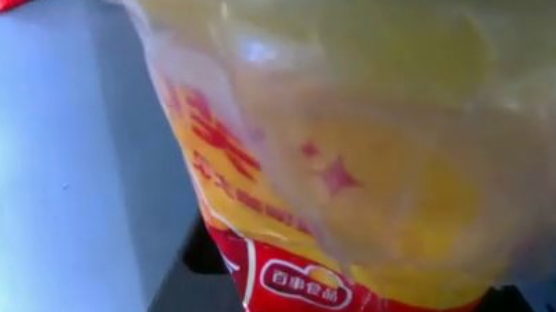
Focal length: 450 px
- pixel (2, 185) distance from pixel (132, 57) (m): 0.145
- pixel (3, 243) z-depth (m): 0.300
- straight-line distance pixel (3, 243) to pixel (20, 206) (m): 0.029
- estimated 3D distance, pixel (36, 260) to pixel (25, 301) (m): 0.028
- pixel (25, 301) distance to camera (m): 0.273
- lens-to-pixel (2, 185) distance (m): 0.330
